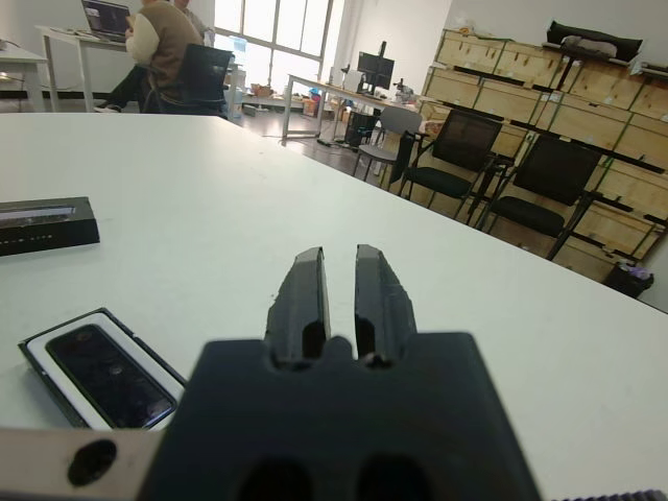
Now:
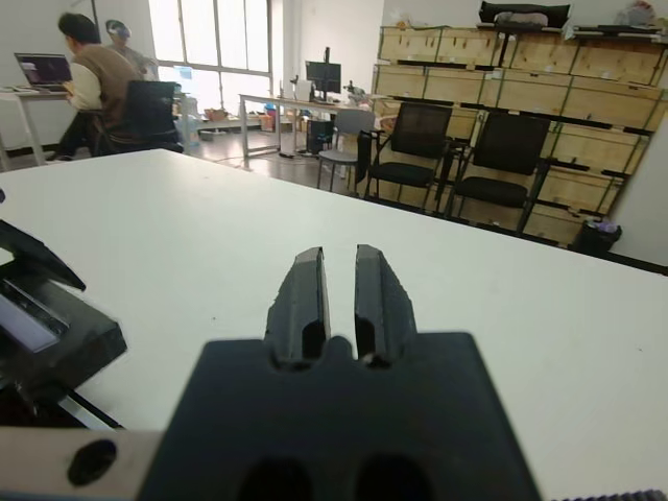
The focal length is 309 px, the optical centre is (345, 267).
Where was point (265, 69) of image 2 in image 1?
[317, 53]
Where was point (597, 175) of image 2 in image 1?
[639, 219]
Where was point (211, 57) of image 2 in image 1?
[266, 33]
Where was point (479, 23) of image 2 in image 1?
[545, 42]
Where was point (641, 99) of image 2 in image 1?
out of view
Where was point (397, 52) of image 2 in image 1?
[455, 58]
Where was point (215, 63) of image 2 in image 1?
[269, 39]
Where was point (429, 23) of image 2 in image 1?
[493, 34]
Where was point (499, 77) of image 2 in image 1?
[556, 101]
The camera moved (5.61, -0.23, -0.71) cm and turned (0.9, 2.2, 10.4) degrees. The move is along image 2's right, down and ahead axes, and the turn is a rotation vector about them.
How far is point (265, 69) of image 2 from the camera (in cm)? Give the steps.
Same point in image 1: (317, 53)
Lens distortion: small
Without the rotation = (317, 53) rotated by (-0.9, -2.2, -10.4) degrees = (268, 68)
Shift in x = 268 - 265 = 3 px, too small to triangulate
Depth ≈ 495.2 cm
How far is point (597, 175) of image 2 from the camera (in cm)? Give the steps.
Same point in image 1: (639, 219)
Lens distortion: small
Without the rotation = (639, 219) rotated by (-0.9, -2.2, -10.4) degrees = (604, 176)
Shift in x = 604 - 597 = 7 px, too small to triangulate
Depth ≈ 231.4 cm
